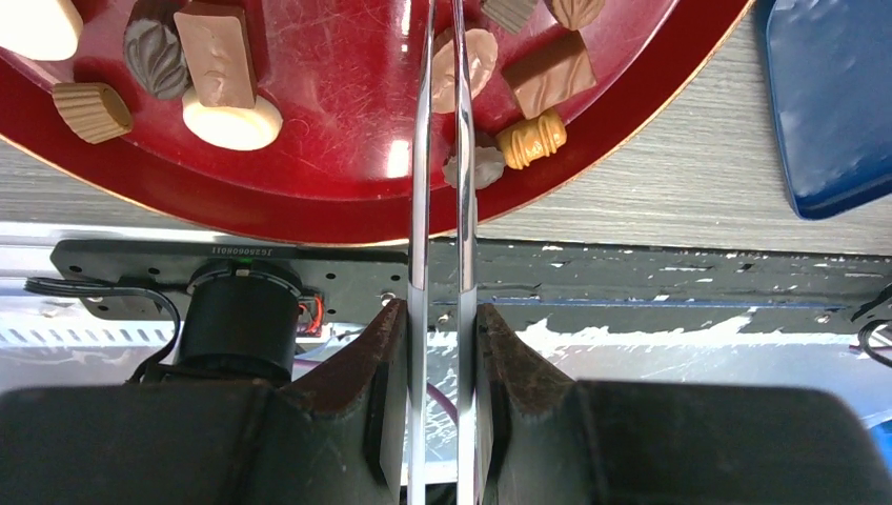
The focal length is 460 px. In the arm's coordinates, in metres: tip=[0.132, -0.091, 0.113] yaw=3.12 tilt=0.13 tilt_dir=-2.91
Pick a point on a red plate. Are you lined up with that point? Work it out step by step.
Red plate: at (317, 189)
Where the gripper would land: (413, 134)
Offset right in the picture ≈ -0.051 m
Offset up in the picture ≈ -0.031 m
Picture right, in the arm's axes = (cos(yaw), sin(yaw)) = (cos(3.12), sin(3.12)) = (-1.000, 0.022)
Picture up, in the arm's axes = (-sin(yaw), cos(yaw)) = (-0.022, -1.000)
Move = offset right * picture right + offset up * picture up = -0.051 * (-1.000, 0.022) + (-0.031) * (-0.022, -1.000) = (0.052, 0.030) m
New position = tip + move = (0.132, -0.091) + (0.052, 0.030) = (0.184, -0.061) m
Distance to move = sqrt(0.052^2 + 0.030^2) = 0.060 m
Lined up (within 0.02 m)? 0.060 >= 0.02, so no
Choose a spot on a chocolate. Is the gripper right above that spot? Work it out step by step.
Chocolate: at (211, 26)
Where the gripper would land: (413, 134)
Offset right in the picture ≈ -0.067 m
Offset up in the picture ≈ 0.060 m
Picture right, in the arm's axes = (cos(yaw), sin(yaw)) = (cos(3.12), sin(3.12)) = (-1.000, 0.022)
Picture up, in the arm's axes = (-sin(yaw), cos(yaw)) = (-0.022, -1.000)
Move = offset right * picture right + offset up * picture up = -0.067 * (-1.000, 0.022) + 0.060 * (-0.022, -1.000) = (0.066, -0.061) m
New position = tip + move = (0.132, -0.091) + (0.066, -0.061) = (0.198, -0.152) m
Distance to move = sqrt(0.066^2 + (-0.061)^2) = 0.090 m
Lined up (within 0.02 m)? 0.090 >= 0.02, so no
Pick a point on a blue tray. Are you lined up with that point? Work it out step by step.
Blue tray: at (825, 37)
Where the gripper would land: (413, 134)
Offset right in the picture ≈ 0.184 m
Offset up in the picture ≈ 0.040 m
Picture right, in the arm's axes = (cos(yaw), sin(yaw)) = (cos(3.12), sin(3.12)) = (-1.000, 0.022)
Picture up, in the arm's axes = (-sin(yaw), cos(yaw)) = (-0.022, -1.000)
Move = offset right * picture right + offset up * picture up = 0.184 * (-1.000, 0.022) + 0.040 * (-0.022, -1.000) = (-0.185, -0.036) m
New position = tip + move = (0.132, -0.091) + (-0.185, -0.036) = (-0.053, -0.127) m
Distance to move = sqrt((-0.185)^2 + (-0.036)^2) = 0.188 m
Lined up (within 0.02 m)? 0.188 >= 0.02, so no
